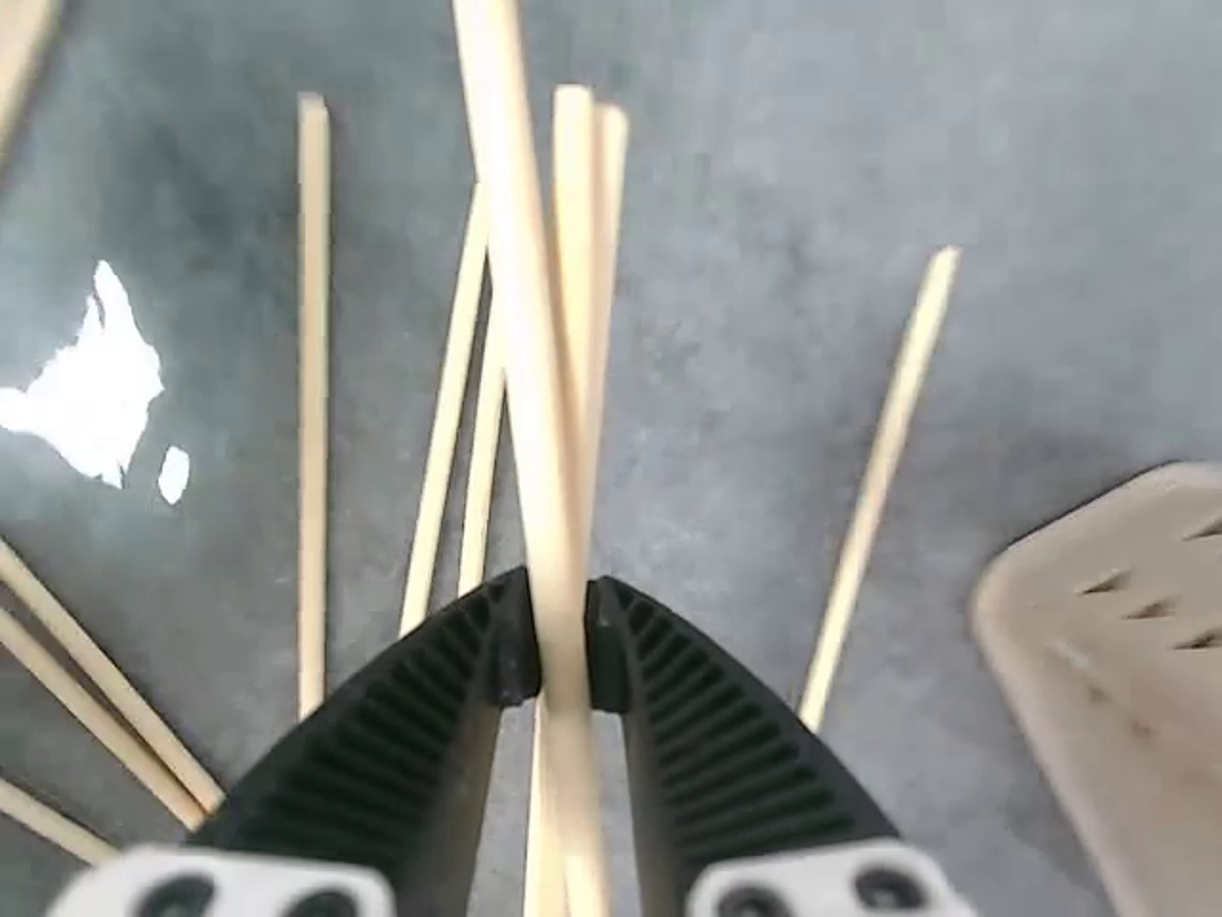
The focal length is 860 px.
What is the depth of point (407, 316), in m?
0.209
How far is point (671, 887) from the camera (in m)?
0.080
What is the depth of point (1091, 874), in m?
0.246
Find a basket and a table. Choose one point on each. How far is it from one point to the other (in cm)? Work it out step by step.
Basket: at (1127, 633), depth ≈ 17.8 cm
Table: at (764, 191), depth ≈ 20.7 cm
Difference across the image ≈ 12.2 cm
Depth difference = 20.7 − 17.8 = 2.9 cm
Distance = √(difference across the image² + depth difference²) = √(12.2² + 2.9²) = 12.5 cm
